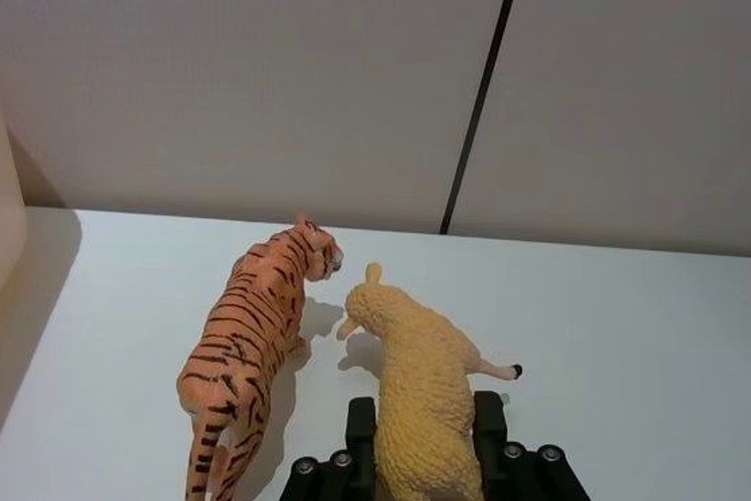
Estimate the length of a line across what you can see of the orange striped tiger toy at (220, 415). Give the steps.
Actual size: about 2.6 cm
Endpoints: (179, 399), (265, 432)
Size in pixels = sqrt((265 - 179)^2 + (432 - 399)^2) = 92 px
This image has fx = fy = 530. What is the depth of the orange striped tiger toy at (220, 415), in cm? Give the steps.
Distance = focal length * actual size / size in pixels = 530 * 2.6 / 92 = 15.0 cm
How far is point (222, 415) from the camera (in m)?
0.133
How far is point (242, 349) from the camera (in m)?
0.142
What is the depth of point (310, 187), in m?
0.277
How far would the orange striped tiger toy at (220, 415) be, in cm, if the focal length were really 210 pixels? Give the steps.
Distance = focal length * actual size / size in pixels = 210 * 2.6 / 92 = 5.9 cm
